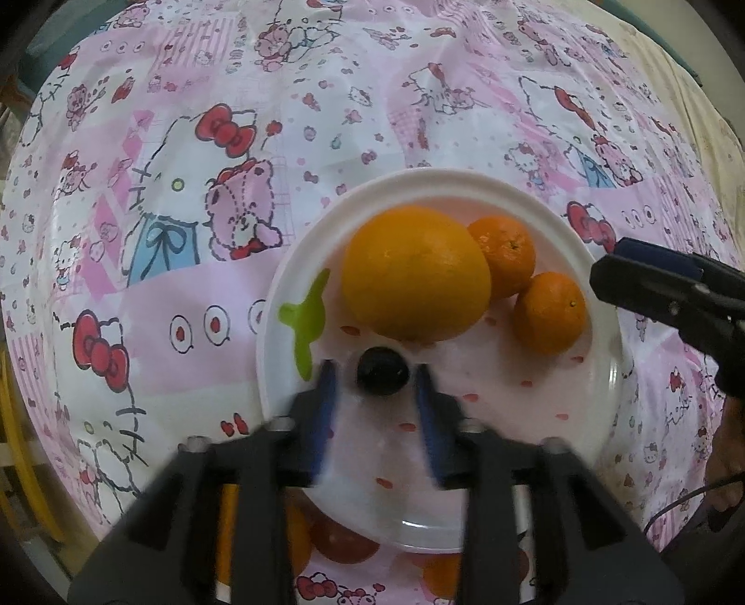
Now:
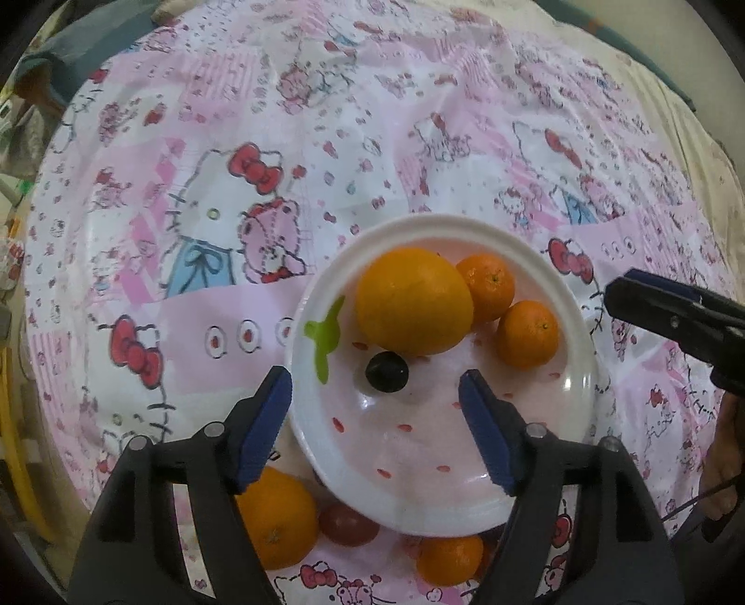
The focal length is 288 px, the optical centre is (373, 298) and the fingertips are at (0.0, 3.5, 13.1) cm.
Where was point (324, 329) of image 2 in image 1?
[304, 312]
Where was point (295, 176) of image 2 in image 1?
[270, 132]
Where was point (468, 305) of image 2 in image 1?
[485, 277]
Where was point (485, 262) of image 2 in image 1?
[501, 226]
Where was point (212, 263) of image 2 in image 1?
[174, 241]
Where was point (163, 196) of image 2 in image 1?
[127, 172]
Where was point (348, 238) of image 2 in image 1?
[332, 200]
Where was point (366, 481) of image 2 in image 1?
[362, 493]
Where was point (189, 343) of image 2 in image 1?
[154, 337]
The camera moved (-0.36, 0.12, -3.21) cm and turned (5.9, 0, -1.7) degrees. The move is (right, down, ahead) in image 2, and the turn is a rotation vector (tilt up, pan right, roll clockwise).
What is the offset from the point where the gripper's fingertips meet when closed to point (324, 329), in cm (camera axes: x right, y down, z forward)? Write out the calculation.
In image 1: (304, 312)
Lens distortion: small
With the camera's turn undone = (304, 312) rotated by (-5.9, 0, 1.7) degrees = (302, 340)
Shift in x = 302 - 324 = -22 px
Pixels from centre = 302 - 373 = -71 px
Depth = (focal length * move right - pixels from centre * move ahead) / shift = (288 * (-0.36) - (-71) * (-3.21)) / (-22) = (-103.68 - 227.91) / (-22) = -331.59 / (-22) = 15.1 cm
Right of the camera = (x - centre x) * depth / focal length = (324 - 373) * 15.1 / 288 = -2.6 cm
Down from the camera = (y - centre y) * depth / focal length = (329 - 298) * 15.1 / 288 = 1.6 cm
Offset = (right, down, depth) - fingertips = (-2.6, 1.6, 15.1) - (0.0, 3.5, 13.1) = (-2.6, -1.9, 2.0) cm
Between the fingers? no
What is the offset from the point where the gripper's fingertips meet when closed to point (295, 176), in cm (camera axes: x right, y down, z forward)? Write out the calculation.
In image 1: (270, 132)
Lens distortion: too large to triangulate
Depth by eye ≈ 18.9 cm
Right of the camera ≈ -5.6 cm
Down from the camera ≈ -8.9 cm
Offset = (right, down, depth) - fingertips = (-5.6, -8.9, 18.9) - (0.0, 3.5, 13.1) = (-5.6, -12.4, 5.8) cm
Between the fingers? no
